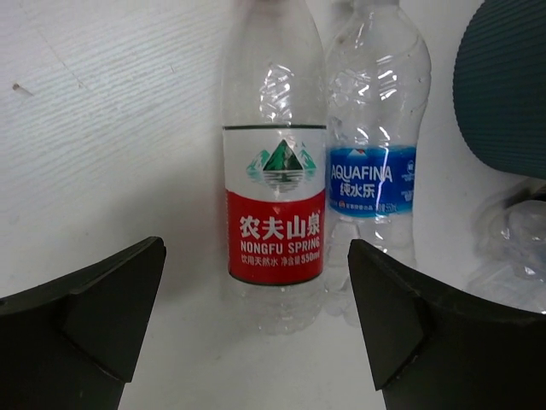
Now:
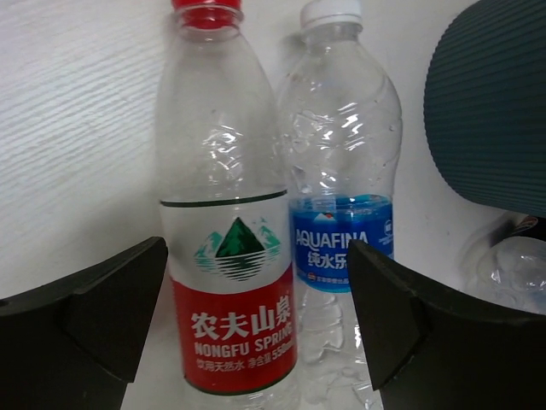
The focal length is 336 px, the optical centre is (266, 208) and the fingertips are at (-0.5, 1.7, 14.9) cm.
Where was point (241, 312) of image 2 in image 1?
[279, 217]
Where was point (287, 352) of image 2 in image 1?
[314, 261]
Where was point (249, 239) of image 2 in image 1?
[291, 159]
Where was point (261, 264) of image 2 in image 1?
[299, 181]
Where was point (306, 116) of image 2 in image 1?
[348, 74]
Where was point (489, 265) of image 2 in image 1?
[500, 223]
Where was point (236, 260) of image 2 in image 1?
[279, 174]
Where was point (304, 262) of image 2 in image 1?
[337, 192]
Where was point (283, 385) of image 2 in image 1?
[308, 290]
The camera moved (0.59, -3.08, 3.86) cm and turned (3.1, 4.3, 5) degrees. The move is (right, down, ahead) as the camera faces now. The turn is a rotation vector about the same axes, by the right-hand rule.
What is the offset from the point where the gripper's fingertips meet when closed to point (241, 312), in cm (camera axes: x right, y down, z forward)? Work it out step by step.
Same point in image 1: (279, 217)
Lens distortion: small
Without the rotation = (279, 217) rotated by (-3.1, -4.3, -5) degrees = (255, 235)
Parallax in y = 235 - 312 = -77 px
Pixels from centre = 235 - 208 = 27 px
Depth = (focal length * move down - pixels from centre * move ahead) / parallax = (336 * (-3.08) - 27 * 3.86) / (-77) = (-1034.88 - 104.22) / (-77) = -1139.1 / (-77) = 14.8 cm
Right of the camera = (x - centre x) * depth / focal length = (241 - 266) * 14.8 / 336 = -1.1 cm
Down from the camera = (y - centre y) * depth / focal length = (312 - 208) * 14.8 / 336 = 4.6 cm
From the fingertips = (right, down, depth) - fingertips = (-1.1, 4.6, 14.8) - (-0.5, 1.7, 14.9) = (-0.6, 2.9, -0.1) cm
If I closed now, would that point be between the fingertips? maybe
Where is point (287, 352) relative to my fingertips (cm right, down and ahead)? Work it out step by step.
Same point in image 1: (314, 261)
Lens distortion: small
Without the rotation = (314, 261) rotated by (-3.1, -4.3, -5) degrees = (294, 276)
Parallax in y = 276 - 352 = -76 px
Pixels from centre = 276 - 208 = 68 px
Depth = (focal length * move down - pixels from centre * move ahead) / parallax = (336 * (-3.08) - 68 * 3.86) / (-76) = (-1034.88 - 262.48) / (-76) = -1297.36 / (-76) = 17.1 cm
Right of the camera = (x - centre x) * depth / focal length = (287 - 266) * 17.1 / 336 = 1.1 cm
Down from the camera = (y - centre y) * depth / focal length = (352 - 208) * 17.1 / 336 = 7.3 cm
From the fingertips = (right, down, depth) - fingertips = (1.1, 7.3, 17.1) - (-0.5, 1.7, 14.9) = (1.6, 5.6, 2.2) cm
If I closed now, would that point be between the fingertips? no
